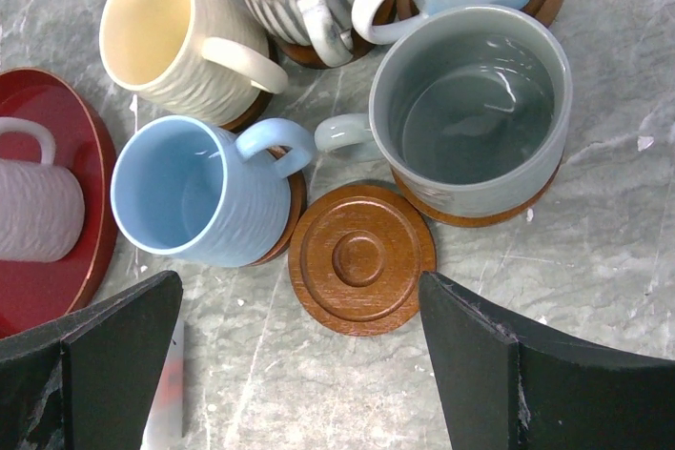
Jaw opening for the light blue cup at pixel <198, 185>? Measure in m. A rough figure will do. 0.12 m
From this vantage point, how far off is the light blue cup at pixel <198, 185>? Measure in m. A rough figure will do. 0.35 m
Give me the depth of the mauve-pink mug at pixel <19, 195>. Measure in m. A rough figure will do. 0.37 m
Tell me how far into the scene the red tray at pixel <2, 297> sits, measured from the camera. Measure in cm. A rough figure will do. 47 cm
